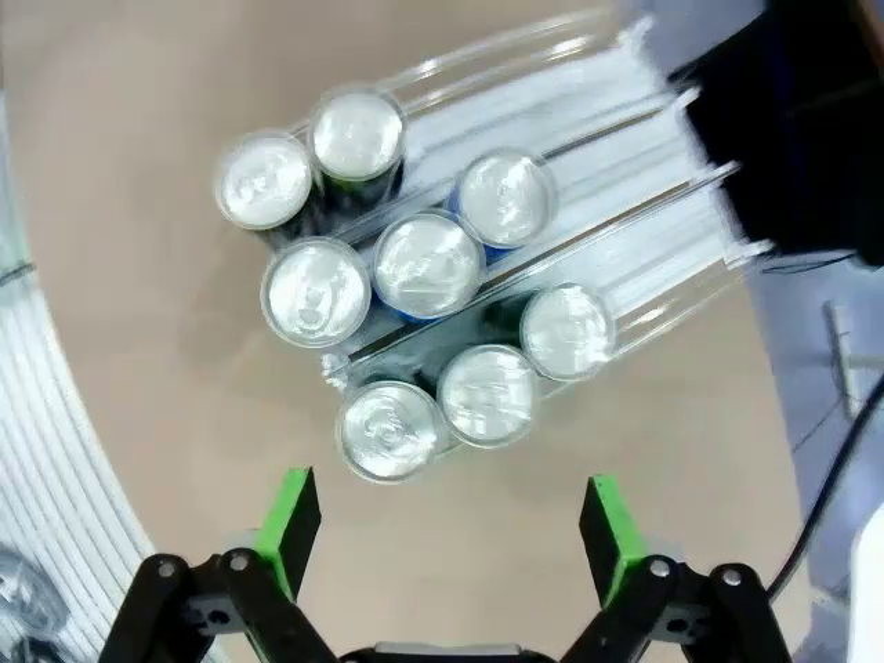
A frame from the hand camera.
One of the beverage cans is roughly 5.6 centimeters across.
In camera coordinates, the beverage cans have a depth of 23.4 centimeters.
